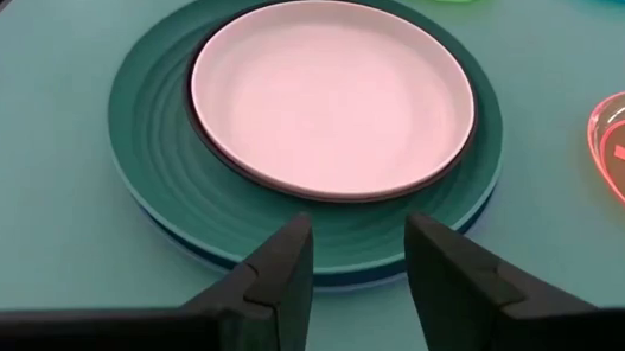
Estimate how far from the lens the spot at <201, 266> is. 21.3cm
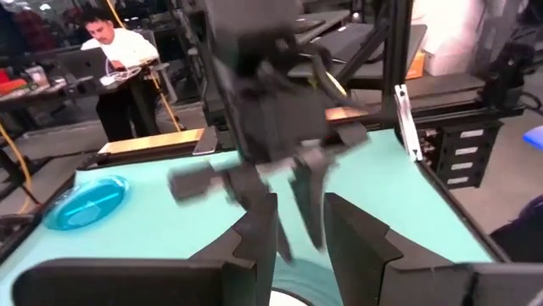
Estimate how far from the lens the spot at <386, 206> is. 42.4cm
